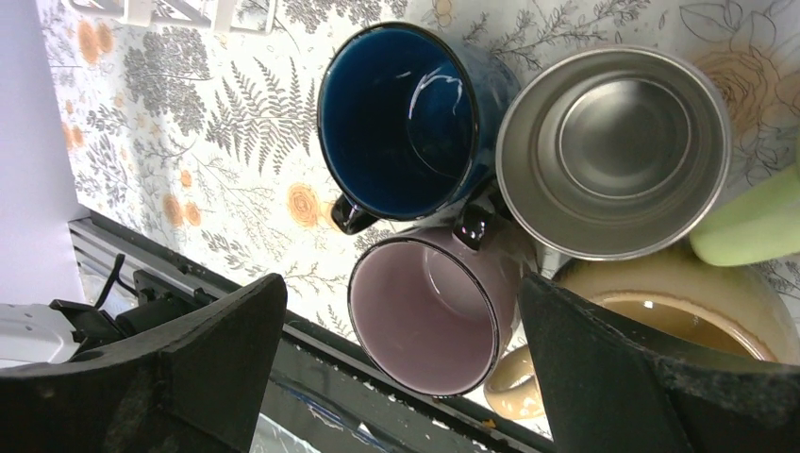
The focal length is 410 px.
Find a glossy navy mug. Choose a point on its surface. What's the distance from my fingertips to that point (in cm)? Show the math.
Where the fingertips would meet: pixel (401, 281), depth ~ 14.9 cm
Glossy navy mug: pixel (418, 92), depth ~ 25.8 cm
Ahead = object depth - fingertip depth = 25.8 - 14.9 = 10.9 cm
Right of the fingertips ~ 1.0 cm
Down from the fingertips ~ -10.6 cm
Total distance = sqrt(ahead**2 + right**2 + down**2) = sqrt(10.9**2 + 1.0**2 + (-10.6)**2) = 15.2 cm
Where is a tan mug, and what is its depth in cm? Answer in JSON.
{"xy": [715, 306], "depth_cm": 13.8}
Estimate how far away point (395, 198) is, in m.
0.220
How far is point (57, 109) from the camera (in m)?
0.593
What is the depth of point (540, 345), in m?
0.127
